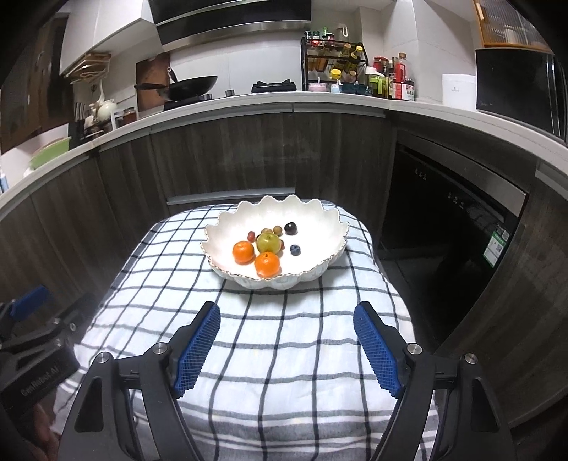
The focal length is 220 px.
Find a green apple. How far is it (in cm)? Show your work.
Pixel: (268, 241)
Edge pixels: (256, 242), (280, 242)
Size in the image = 280 - 256 = 24 px
True size ≈ 4.6 cm
Depth = focal length * true size / size in the image = 220 * 4.6 / 24 = 42.2 cm
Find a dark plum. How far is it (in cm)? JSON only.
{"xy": [290, 228], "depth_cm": 49.3}
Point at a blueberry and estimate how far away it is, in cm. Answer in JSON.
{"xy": [295, 249], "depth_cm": 43.4}
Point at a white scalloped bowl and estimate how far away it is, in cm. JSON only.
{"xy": [312, 227], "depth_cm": 49.2}
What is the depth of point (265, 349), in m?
0.279
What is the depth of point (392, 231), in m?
0.854
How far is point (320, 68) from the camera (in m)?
0.930
